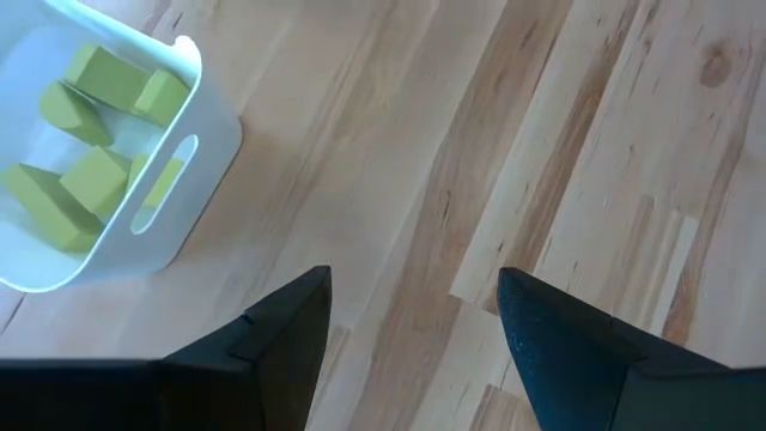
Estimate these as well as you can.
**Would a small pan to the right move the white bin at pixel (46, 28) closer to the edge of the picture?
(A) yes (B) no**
(A) yes

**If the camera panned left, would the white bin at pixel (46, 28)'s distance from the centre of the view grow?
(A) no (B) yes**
(A) no

